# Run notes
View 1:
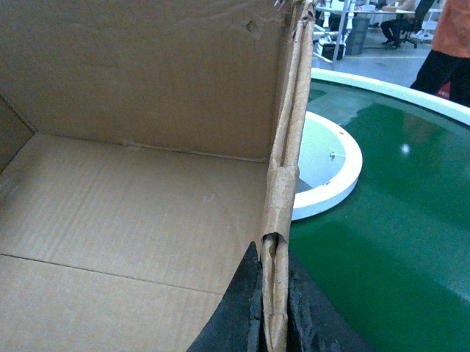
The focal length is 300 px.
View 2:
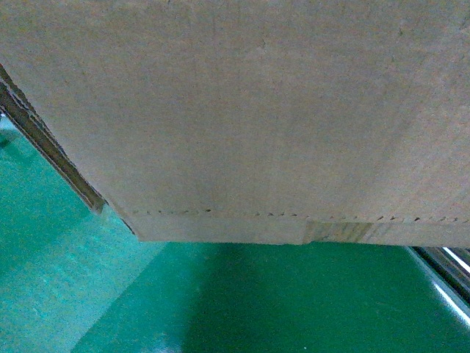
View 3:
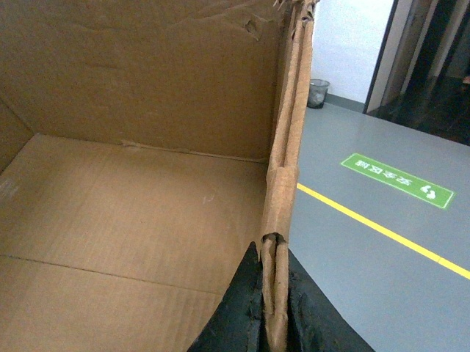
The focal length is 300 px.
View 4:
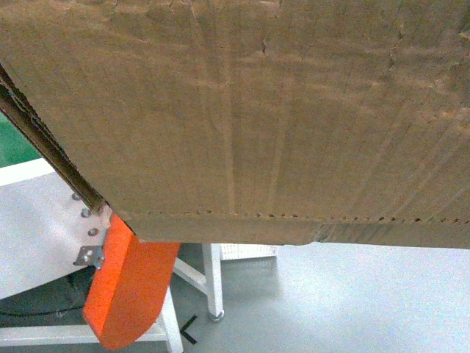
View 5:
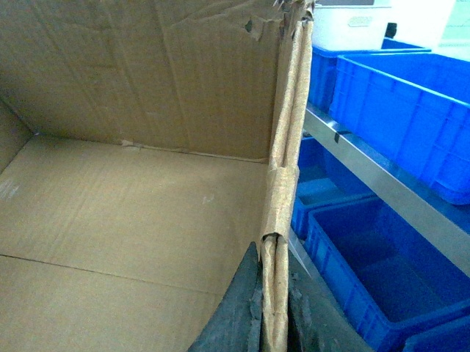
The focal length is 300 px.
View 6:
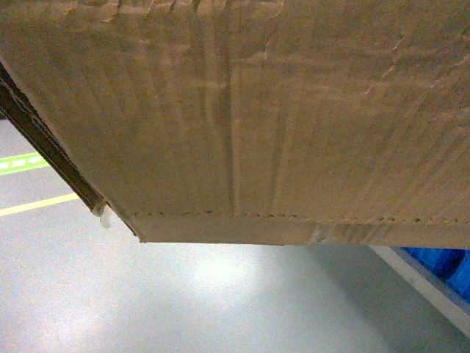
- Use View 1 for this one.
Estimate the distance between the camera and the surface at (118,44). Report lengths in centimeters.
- About 23.1cm
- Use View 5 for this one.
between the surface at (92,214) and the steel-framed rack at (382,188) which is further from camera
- The steel-framed rack at (382,188)
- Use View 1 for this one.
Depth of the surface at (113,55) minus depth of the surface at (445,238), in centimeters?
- About -30.4cm
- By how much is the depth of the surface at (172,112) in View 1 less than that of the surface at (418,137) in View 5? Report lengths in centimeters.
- 24.2cm
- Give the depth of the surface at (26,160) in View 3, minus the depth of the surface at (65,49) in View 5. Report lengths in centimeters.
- 9.3cm
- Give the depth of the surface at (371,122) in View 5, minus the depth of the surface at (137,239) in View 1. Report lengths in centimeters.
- 36.6cm
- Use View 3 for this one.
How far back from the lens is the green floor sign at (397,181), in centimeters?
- About 208.6cm
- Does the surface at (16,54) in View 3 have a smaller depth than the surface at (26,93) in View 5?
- Yep
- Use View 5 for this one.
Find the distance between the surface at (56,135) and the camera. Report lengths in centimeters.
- About 35.6cm
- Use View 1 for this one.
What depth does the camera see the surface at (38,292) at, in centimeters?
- About 25.4cm
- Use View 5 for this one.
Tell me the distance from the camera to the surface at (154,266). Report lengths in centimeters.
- About 26.3cm
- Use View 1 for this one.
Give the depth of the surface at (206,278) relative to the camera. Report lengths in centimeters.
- About 25.8cm
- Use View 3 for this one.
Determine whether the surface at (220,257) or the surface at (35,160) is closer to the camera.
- The surface at (220,257)
